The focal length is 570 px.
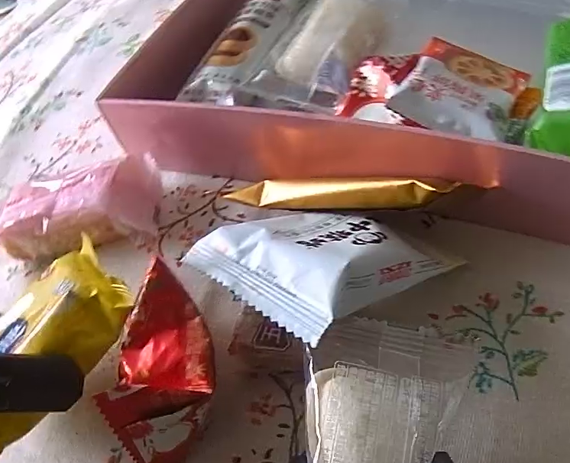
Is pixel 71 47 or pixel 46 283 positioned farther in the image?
pixel 71 47

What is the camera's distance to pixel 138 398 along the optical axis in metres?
0.158

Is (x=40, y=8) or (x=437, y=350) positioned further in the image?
(x=40, y=8)

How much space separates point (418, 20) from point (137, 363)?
25.5 centimetres

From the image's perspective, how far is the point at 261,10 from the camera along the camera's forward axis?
303 millimetres

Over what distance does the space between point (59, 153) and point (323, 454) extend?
10.45 inches

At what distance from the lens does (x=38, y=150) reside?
13.10 inches

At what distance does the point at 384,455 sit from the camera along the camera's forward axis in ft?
0.401

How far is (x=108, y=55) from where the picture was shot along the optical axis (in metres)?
0.380

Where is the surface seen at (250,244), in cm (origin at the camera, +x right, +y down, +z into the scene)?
(-1.1, 0.4, 18.5)

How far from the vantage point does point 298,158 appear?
23.4 cm

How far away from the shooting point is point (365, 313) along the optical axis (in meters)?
0.208

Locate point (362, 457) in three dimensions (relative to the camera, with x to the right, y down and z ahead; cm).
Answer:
(1.7, 5.1, 12.2)

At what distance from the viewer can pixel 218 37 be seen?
1.058 ft

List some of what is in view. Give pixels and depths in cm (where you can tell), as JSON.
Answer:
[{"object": "gold packet", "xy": [341, 195], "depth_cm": 19.8}, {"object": "white packet", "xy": [325, 266], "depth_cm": 16.9}, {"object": "red packet", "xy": [161, 368], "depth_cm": 17.3}, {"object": "clear-wrapped white pastry", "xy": [372, 437]}]

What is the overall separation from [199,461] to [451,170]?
0.139 meters

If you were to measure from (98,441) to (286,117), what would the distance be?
0.465 feet

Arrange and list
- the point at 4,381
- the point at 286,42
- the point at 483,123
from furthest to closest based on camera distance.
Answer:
the point at 286,42
the point at 483,123
the point at 4,381
